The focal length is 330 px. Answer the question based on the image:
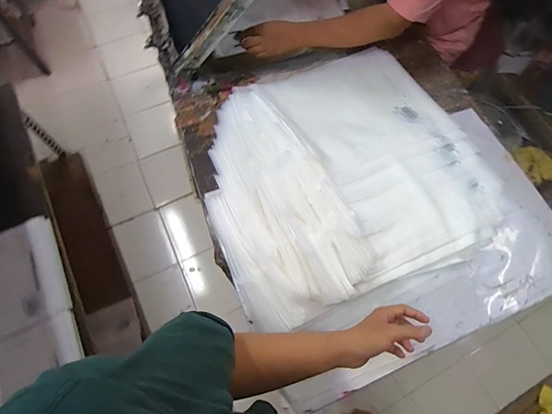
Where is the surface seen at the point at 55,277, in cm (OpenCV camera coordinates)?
(-65.7, 21.2, 102.9)

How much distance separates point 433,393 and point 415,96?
3.607 feet

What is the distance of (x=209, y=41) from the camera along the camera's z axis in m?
0.750

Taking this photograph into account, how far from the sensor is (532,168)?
145.5 centimetres

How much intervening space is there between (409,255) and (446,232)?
9.6 cm

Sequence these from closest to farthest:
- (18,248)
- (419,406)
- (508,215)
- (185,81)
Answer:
1. (508,215)
2. (185,81)
3. (18,248)
4. (419,406)

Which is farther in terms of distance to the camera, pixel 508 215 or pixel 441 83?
pixel 441 83

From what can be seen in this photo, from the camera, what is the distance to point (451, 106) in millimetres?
810

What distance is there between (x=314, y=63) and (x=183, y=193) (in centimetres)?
99.3

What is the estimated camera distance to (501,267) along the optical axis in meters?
0.634

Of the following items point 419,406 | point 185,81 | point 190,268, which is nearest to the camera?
point 185,81

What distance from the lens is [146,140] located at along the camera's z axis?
166.4cm

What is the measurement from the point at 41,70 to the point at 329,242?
80.10 inches

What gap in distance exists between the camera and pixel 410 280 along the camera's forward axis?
619 millimetres

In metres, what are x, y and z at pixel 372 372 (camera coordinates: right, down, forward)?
(0.170, 0.291, 0.565)

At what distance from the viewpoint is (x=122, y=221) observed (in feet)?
5.355

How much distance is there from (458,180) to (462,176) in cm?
1.7

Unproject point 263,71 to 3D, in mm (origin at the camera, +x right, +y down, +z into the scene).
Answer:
(-31, -354, 864)

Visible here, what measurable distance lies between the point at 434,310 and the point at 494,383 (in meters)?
0.939

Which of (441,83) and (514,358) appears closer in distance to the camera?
(441,83)

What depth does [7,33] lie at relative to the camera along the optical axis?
1.942 meters

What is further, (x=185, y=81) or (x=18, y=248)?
(x=18, y=248)

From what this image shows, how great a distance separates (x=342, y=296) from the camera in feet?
1.850
